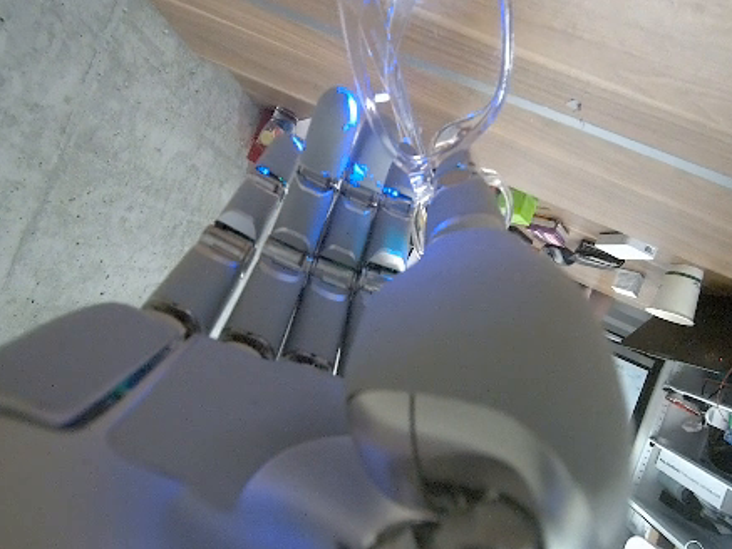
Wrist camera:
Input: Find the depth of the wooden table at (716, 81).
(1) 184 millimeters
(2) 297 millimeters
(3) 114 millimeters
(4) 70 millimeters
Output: 2
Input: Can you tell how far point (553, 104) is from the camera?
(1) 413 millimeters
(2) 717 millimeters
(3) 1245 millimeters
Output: 1
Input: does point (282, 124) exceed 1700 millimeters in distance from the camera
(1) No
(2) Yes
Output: 1
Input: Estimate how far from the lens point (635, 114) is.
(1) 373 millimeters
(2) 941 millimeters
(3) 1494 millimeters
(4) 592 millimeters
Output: 1
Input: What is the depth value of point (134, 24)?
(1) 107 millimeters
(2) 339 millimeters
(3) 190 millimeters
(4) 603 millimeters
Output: 4
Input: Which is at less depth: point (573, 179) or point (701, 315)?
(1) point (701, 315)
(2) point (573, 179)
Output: 2
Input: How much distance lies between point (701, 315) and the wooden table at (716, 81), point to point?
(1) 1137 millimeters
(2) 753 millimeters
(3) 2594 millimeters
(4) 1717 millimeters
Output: 2
